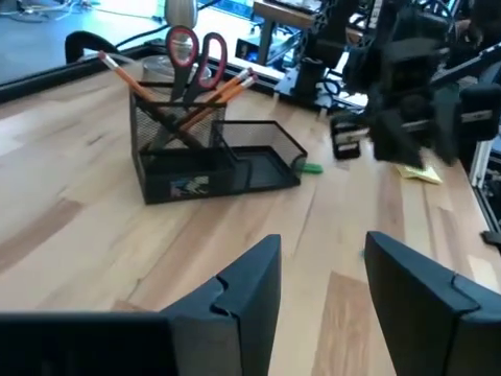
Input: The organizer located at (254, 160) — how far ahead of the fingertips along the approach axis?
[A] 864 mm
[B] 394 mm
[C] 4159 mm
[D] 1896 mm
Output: B
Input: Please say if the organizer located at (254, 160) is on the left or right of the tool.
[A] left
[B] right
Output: A
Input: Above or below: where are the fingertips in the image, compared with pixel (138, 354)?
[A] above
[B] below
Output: A
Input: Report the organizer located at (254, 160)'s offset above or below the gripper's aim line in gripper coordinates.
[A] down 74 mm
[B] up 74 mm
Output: A
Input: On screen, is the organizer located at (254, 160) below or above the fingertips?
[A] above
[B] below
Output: A
